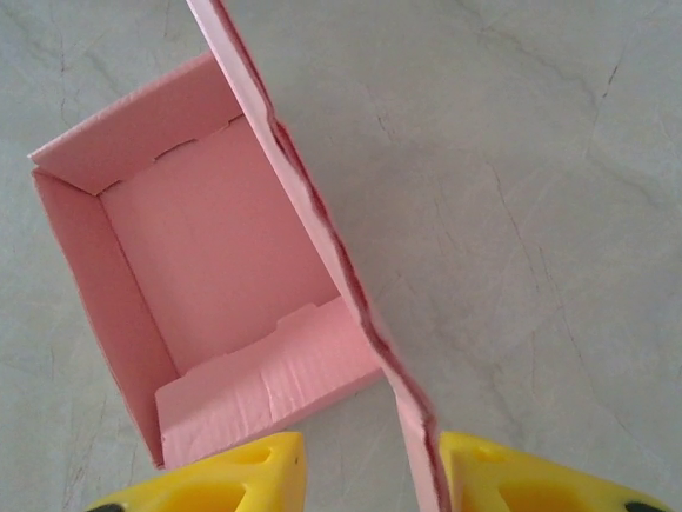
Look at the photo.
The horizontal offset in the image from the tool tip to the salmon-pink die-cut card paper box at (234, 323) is 6.7 cm to the left.
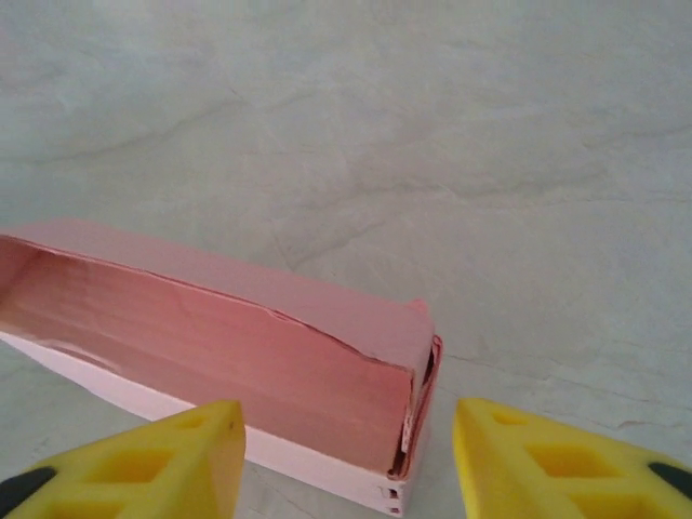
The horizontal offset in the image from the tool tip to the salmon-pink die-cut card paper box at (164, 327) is 5.7 cm to the left.
